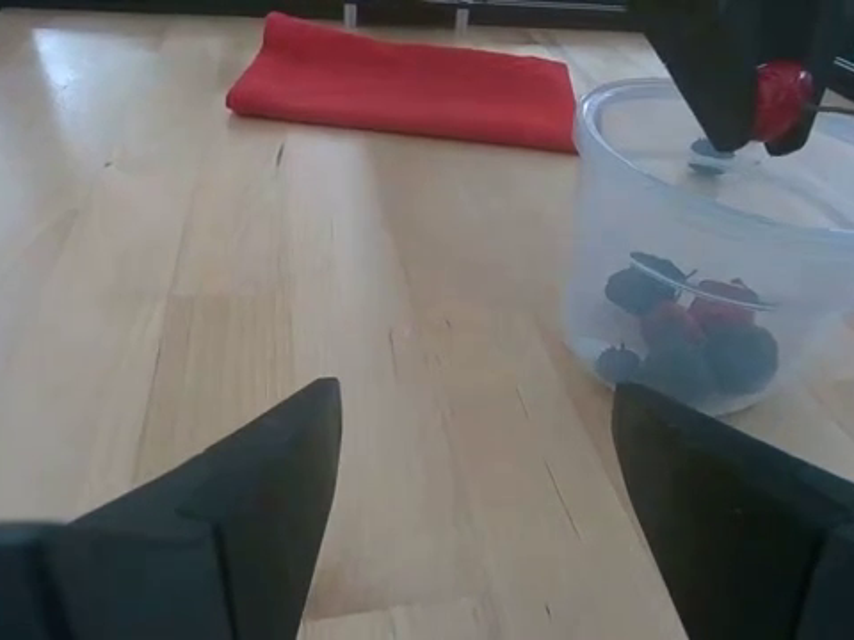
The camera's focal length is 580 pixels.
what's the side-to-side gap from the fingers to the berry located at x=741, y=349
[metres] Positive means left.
-0.088
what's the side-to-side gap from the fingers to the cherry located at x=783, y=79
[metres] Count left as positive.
-0.093
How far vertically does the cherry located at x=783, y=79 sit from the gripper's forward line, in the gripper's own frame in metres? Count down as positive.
-0.064
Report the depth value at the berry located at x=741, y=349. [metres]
0.183
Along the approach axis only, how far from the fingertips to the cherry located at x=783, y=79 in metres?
0.088
